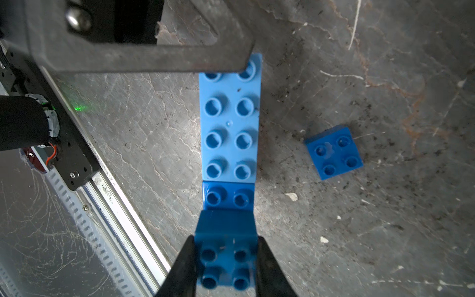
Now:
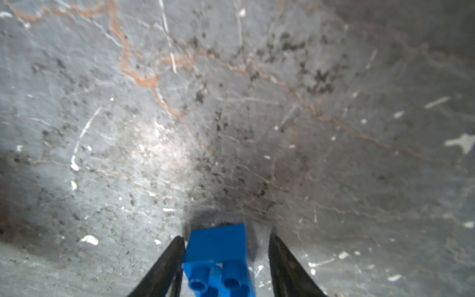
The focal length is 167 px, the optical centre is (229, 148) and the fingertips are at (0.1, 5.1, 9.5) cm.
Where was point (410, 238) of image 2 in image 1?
out of view
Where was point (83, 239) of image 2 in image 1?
[288, 194]
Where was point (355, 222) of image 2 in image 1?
out of view
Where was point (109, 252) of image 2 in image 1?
[298, 209]
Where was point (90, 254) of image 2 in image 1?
[283, 204]
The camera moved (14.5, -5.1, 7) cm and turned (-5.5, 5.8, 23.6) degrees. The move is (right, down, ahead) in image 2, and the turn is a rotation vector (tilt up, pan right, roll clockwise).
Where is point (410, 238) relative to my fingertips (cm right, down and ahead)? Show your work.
Match in image 1: out of view, so can't triangulate
Depth ≈ 8.9 cm
Right of the camera ≈ 9.7 cm
Down from the camera ≈ 4.5 cm
From the fingertips = (right, down, depth) − fingertips = (9.7, 4.5, 8.9) − (0.1, 5.1, 9.5) = (9.6, -0.6, -0.6) cm
Between the fingers? no
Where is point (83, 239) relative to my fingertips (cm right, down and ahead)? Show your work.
Match in image 1: (288, 194)
Lens distortion: small
Without the rotation = (288, 194) rotated by (5.5, -5.8, -23.6) degrees = (279, 154)
Shift in x = 279 − 83 = 196 px
Pixels from centre = 279 − 229 = 50 px
Depth = (focal length × move right − pixels from centre × move ahead) ÷ shift = (167 × 14.5 − 50 × 7) ÷ 196 = (2421.5 − 350) ÷ 196 = 2071.5 ÷ 196 = 10.6 cm
Right of the camera ≈ -9.3 cm
Down from the camera ≈ 5.4 cm
From the fingertips = (right, down, depth) − fingertips = (-9.3, 5.4, 10.6) − (0.1, 5.1, 9.5) = (-9.4, 0.3, 1.1) cm
Between the fingers? no
